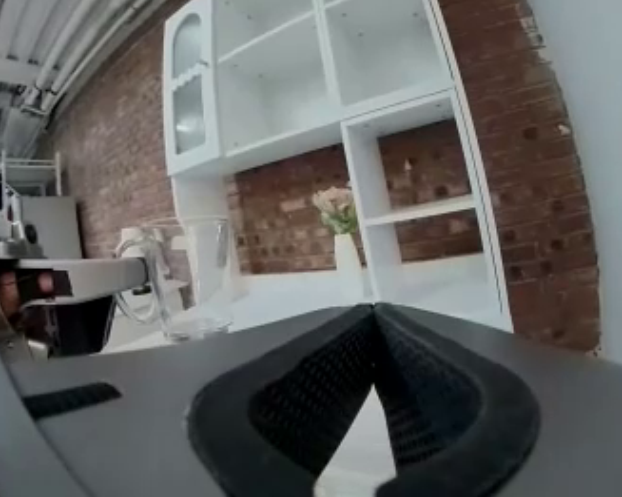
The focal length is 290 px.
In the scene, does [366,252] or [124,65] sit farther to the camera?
[124,65]

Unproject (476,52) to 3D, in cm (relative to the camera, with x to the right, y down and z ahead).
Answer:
(51.5, -60.3, 66.1)

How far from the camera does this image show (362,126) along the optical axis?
2.187 ft

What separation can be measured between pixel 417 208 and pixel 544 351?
67.4 cm

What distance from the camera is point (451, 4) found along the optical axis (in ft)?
2.131

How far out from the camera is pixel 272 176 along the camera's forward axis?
3.862ft

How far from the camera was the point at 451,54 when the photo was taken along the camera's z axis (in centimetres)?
47.2

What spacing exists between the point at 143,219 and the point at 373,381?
2.055m

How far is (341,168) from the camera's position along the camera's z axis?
100.7 cm

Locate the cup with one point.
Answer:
(193, 273)

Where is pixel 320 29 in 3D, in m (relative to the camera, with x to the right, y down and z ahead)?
(0.002, -0.566, 0.614)

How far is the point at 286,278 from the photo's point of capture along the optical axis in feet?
3.764

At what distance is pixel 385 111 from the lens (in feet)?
1.906

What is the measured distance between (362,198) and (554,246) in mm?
624

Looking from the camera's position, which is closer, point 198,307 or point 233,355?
point 233,355

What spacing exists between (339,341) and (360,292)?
2.732 ft

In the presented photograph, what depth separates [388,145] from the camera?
890 millimetres

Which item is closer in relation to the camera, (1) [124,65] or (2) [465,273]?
(2) [465,273]
